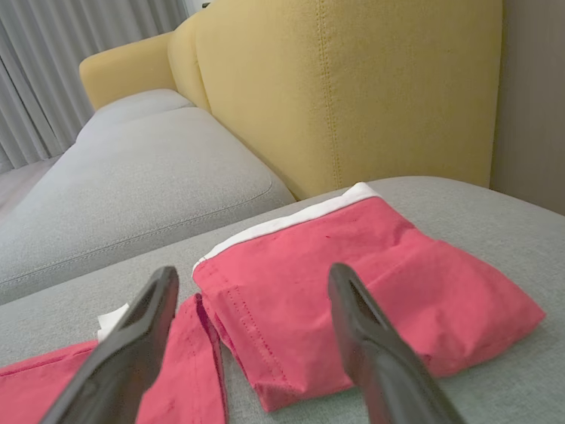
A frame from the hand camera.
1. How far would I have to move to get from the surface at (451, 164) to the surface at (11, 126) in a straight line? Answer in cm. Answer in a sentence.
The distance separating the surface at (451, 164) and the surface at (11, 126) is roughly 363.8 centimeters.
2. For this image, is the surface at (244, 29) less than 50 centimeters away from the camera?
Nope.
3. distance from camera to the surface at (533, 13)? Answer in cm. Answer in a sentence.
From the lens, the surface at (533, 13) is about 54.7 centimeters away.
